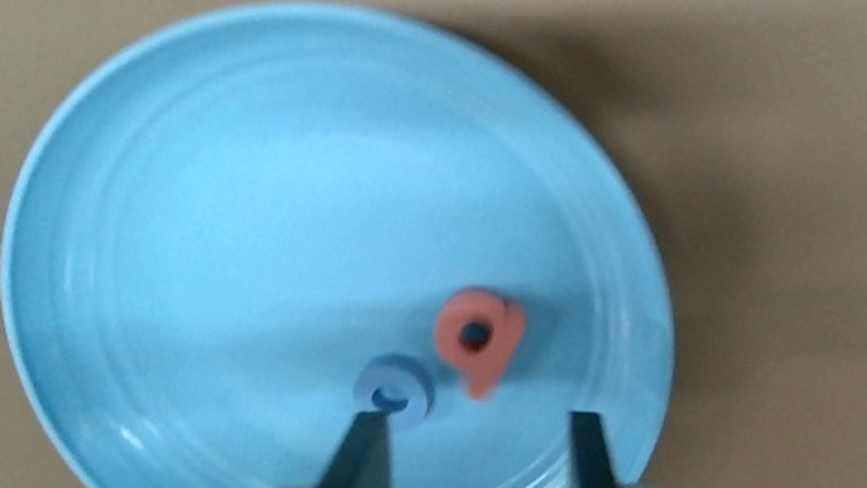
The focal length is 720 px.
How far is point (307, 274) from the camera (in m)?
0.223
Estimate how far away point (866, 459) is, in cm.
23.1
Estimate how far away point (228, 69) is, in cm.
19.9
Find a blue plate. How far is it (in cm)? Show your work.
Location: (250, 213)
Endpoints: (21, 175), (663, 418)
Size in the image = sqrt((663 - 21)**2 + (418 - 175)**2) = 686 px
Actual size ~ 19.5 cm
Depth = focal length * actual size / size in the image = 720 * 19.5 / 686 = 20.5 cm
